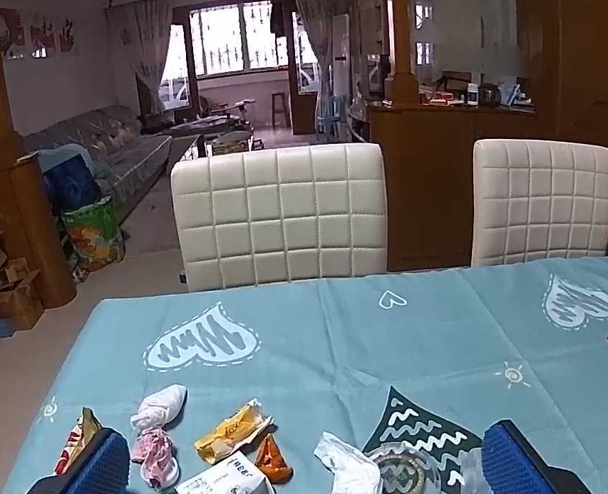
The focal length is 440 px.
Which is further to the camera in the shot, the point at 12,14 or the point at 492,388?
the point at 12,14

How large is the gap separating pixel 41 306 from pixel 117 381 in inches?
83.15

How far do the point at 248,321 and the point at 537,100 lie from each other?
2.132 m

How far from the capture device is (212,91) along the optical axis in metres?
5.194

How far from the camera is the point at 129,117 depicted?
17.183ft

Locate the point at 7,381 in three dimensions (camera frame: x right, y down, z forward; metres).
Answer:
(-1.416, 0.591, 1.664)

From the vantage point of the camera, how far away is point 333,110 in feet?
17.897

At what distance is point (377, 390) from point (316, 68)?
548.8 centimetres

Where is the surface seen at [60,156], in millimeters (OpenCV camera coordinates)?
(-1617, -651, 2578)

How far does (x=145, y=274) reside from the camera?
2.552 meters

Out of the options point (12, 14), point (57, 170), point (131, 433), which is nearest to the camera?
point (131, 433)

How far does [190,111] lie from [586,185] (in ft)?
16.600

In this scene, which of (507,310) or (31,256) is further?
(31,256)

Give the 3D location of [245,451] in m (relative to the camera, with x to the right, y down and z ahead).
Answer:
(-0.063, 0.215, 0.426)

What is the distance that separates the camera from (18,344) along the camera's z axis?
6.367 ft

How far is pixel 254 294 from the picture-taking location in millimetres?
727

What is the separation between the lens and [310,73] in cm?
540.8

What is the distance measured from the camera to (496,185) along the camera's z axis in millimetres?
855

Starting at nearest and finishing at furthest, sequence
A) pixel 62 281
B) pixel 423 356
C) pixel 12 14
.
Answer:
1. pixel 423 356
2. pixel 62 281
3. pixel 12 14

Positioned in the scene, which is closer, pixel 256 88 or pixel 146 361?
pixel 146 361

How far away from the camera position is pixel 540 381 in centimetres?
48.0

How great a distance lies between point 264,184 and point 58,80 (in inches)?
169.04

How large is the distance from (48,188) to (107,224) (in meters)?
0.490
